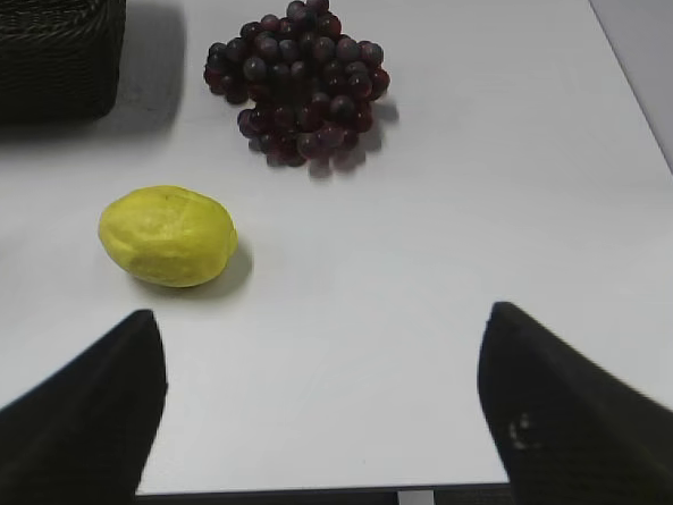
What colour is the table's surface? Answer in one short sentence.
The table's surface is white.
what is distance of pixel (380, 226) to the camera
39.4 centimetres
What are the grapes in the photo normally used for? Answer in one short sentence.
They are normally eaten as a fruit.
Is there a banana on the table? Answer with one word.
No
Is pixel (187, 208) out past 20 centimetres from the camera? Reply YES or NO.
YES
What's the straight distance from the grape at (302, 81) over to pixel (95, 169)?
17.3 centimetres
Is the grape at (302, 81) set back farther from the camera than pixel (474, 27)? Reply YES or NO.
NO
